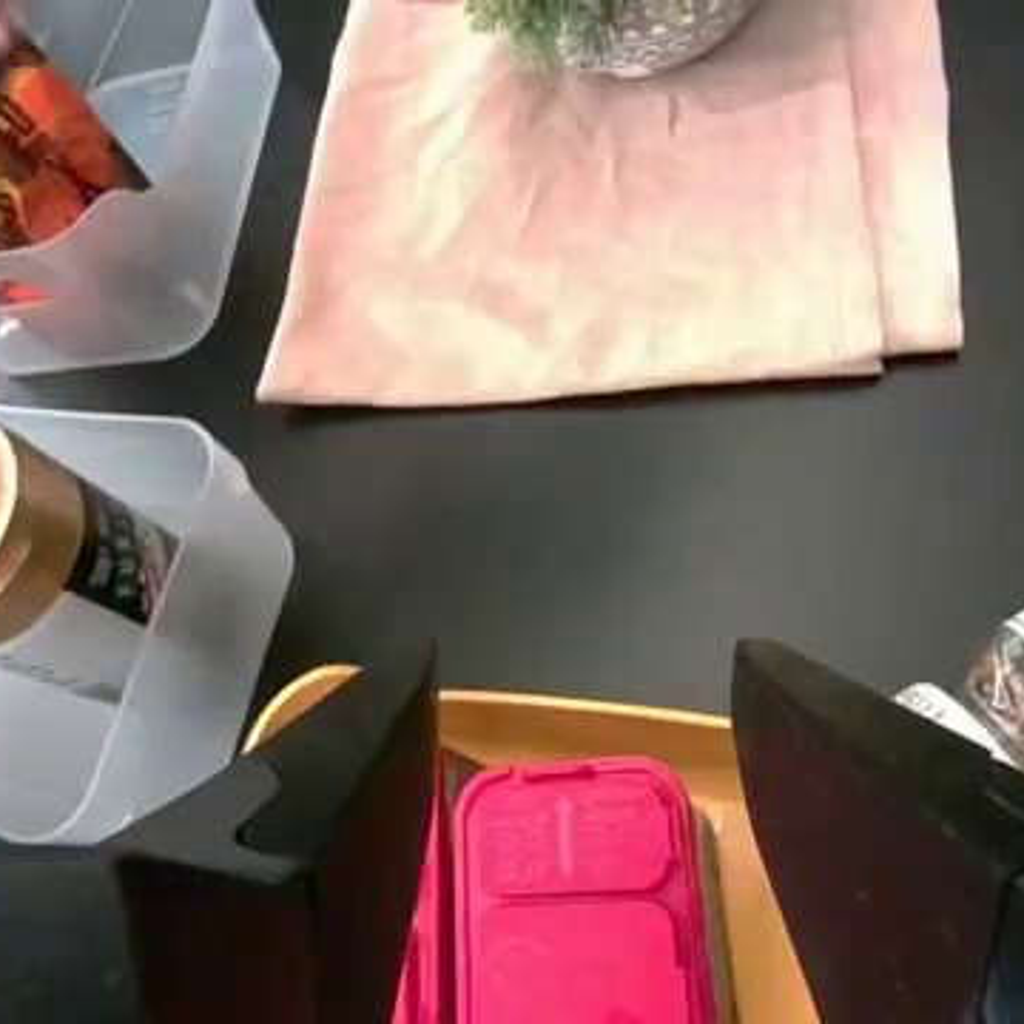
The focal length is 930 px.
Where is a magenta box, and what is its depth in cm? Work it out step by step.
Location: (581, 883)
Endpoints: (453, 890), (704, 890)
Span in pixels = 704 - 453 = 251 px
Real span ≈ 4.8 cm
Distance = focal length · real span / span in pixels = 930 · 4.8 / 251 = 17.8 cm
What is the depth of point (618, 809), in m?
0.179
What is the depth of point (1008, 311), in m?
0.279
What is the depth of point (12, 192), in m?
0.324
